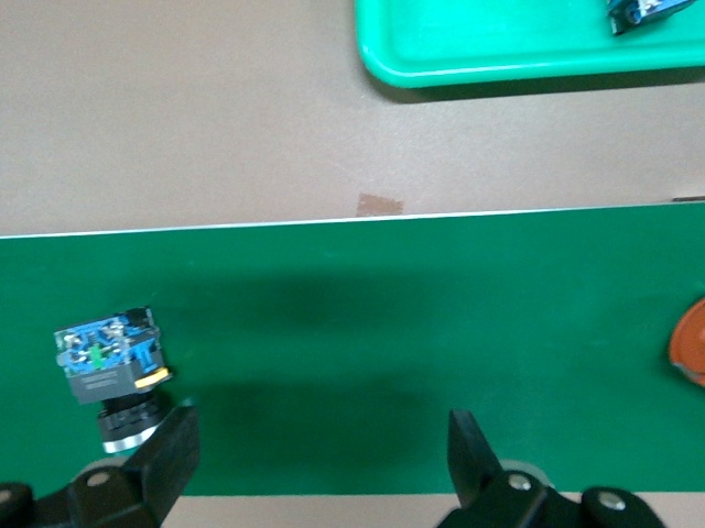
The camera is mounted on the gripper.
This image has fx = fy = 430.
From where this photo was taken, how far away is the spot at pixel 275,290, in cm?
About 21.8 cm
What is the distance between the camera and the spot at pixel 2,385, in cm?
About 23.4 cm
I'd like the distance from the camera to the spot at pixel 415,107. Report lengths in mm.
About 269 mm
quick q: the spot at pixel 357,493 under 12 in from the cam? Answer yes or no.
Yes
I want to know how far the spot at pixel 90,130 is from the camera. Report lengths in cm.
About 28.4 cm
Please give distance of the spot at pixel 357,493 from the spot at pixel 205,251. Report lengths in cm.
About 15.3 cm
